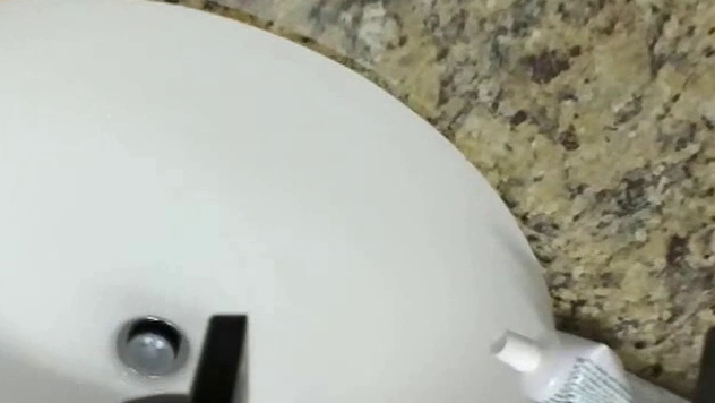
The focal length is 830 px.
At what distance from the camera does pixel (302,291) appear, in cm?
~43.4 cm

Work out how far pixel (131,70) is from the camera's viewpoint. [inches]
~14.6 in

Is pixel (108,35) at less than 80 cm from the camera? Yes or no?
Yes

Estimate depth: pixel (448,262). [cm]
~42.0 cm

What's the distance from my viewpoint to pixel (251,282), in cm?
~43.0 cm

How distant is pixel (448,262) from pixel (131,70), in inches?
~7.0 in

